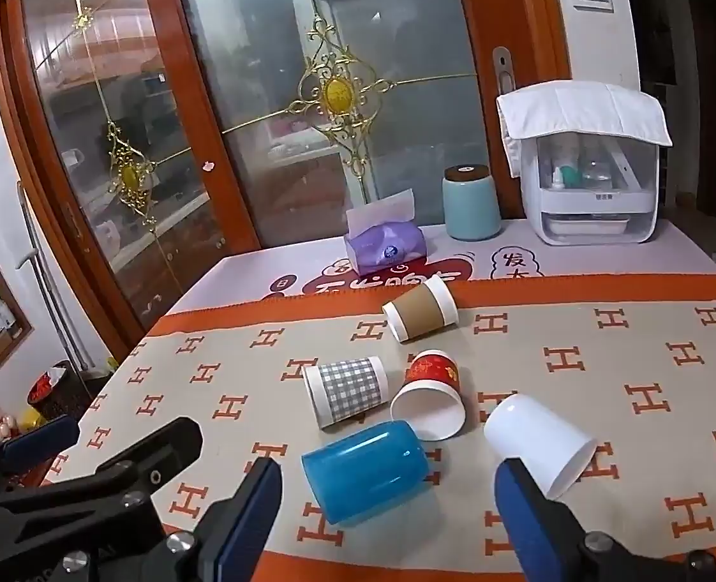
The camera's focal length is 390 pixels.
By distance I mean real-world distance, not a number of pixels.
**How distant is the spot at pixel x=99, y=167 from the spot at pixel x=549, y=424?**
1372 mm

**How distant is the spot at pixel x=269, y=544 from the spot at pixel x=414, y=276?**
484 mm

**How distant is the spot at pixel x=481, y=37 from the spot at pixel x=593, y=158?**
331 mm

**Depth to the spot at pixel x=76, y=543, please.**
68 mm

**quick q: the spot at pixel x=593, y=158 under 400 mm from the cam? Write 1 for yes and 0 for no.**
0

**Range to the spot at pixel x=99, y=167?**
1038 mm

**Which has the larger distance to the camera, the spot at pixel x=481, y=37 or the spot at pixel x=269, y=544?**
the spot at pixel x=481, y=37

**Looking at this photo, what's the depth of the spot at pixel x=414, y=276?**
668 mm

